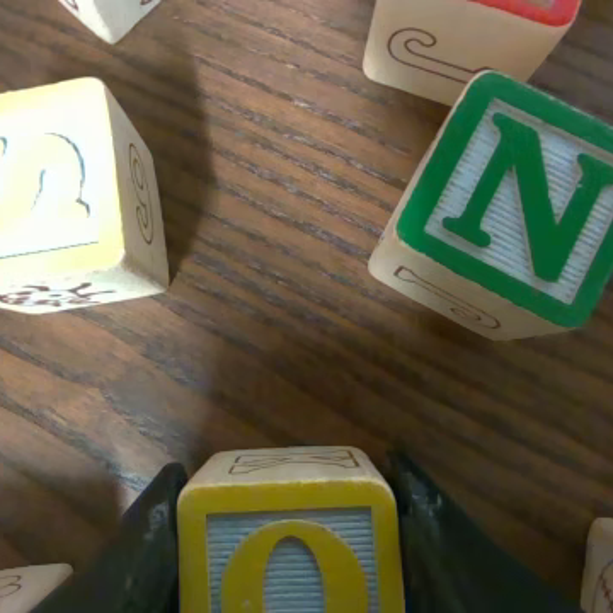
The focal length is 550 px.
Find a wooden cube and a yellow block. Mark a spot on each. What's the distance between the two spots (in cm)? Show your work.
Wooden cube: at (516, 215), depth ≈ 7.8 cm
Yellow block: at (288, 537), depth ≈ 7.4 cm
Difference in the image plane ≈ 5.4 cm
Depth difference = 7.8 - 7.4 = 0.4 cm
Distance = √(difference in the image plane² + depth difference²) = √(5.4² + 0.4²) = 5.4 cm
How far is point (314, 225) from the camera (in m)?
0.110
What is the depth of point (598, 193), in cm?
7.7
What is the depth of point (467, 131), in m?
0.079
